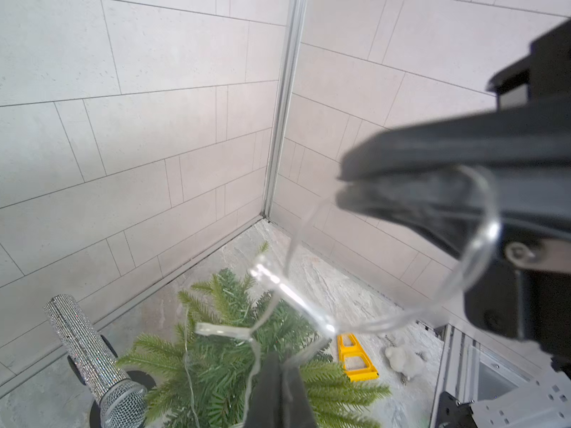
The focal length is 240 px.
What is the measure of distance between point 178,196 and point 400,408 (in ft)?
2.349

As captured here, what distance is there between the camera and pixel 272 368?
0.080m

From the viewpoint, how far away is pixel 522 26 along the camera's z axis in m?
0.456

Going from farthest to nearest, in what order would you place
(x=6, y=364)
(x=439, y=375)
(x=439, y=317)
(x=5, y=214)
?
(x=439, y=317), (x=439, y=375), (x=6, y=364), (x=5, y=214)

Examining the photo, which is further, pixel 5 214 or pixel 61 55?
pixel 5 214

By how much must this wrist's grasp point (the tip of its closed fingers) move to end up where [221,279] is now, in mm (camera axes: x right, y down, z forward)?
(-71, 15, 170)

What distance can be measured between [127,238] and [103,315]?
200 mm

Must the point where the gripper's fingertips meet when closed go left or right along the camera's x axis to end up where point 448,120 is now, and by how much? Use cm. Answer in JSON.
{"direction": "right", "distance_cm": 4.9}

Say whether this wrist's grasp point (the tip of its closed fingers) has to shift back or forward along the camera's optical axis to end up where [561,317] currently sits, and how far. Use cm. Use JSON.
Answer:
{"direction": "back", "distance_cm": 2.0}

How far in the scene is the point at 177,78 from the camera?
0.481 metres

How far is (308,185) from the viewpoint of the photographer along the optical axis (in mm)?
845

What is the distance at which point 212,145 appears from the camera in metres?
0.631

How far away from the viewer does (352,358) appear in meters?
0.598

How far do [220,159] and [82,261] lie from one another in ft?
1.270

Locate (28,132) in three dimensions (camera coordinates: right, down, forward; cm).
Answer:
(-37.5, -11.2, 34.6)

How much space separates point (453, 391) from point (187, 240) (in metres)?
0.799

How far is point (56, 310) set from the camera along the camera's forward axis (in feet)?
1.130

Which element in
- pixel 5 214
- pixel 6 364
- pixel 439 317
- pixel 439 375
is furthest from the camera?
pixel 439 317

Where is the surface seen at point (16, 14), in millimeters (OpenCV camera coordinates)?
(-324, -226, 292)

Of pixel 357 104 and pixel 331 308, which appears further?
pixel 331 308

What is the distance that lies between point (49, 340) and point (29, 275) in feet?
0.568

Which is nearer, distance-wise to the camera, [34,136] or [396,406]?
[34,136]

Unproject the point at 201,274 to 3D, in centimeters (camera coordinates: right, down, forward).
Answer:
(-25.4, 17.2, 71.0)

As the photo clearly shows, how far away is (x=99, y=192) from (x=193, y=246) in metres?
0.324

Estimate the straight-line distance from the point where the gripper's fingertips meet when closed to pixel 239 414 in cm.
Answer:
22.7

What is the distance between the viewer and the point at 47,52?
326mm

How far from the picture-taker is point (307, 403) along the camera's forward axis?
65 millimetres
